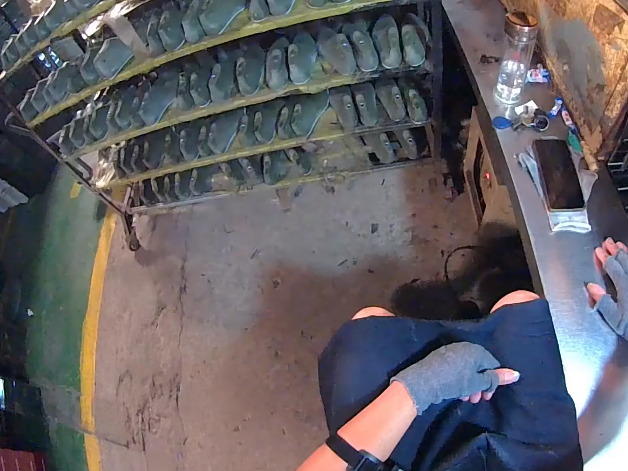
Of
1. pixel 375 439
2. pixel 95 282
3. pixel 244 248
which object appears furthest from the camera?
pixel 95 282

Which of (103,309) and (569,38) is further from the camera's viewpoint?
(103,309)

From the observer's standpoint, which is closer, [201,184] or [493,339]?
[493,339]

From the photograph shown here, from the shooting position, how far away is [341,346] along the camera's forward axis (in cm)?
54.4

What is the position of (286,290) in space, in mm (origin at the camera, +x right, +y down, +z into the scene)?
(-105, 206, 1353)

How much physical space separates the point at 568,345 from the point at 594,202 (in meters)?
0.273

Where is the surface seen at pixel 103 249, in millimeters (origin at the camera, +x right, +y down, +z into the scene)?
(-1137, 103, 1696)

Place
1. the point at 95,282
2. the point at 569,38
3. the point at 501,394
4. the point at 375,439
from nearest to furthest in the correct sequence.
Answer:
the point at 375,439 < the point at 501,394 < the point at 569,38 < the point at 95,282

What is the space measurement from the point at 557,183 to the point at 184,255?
1427 mm

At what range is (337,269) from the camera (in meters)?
1.324

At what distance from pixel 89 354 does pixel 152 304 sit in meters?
0.497

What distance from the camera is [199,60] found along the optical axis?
44.57 inches

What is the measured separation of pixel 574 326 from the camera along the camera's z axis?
44.8 cm

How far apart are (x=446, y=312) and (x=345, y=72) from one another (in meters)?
0.820

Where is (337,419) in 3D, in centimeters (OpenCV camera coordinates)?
(2.2, 26.5, 47.3)

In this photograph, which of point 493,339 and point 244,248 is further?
point 244,248

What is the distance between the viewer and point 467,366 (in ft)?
1.377

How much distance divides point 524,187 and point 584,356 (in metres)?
0.323

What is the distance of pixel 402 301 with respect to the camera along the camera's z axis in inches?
47.37

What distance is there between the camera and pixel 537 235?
0.529 meters

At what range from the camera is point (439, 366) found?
0.434 m

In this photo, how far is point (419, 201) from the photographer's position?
1341 millimetres

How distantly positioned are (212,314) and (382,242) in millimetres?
727
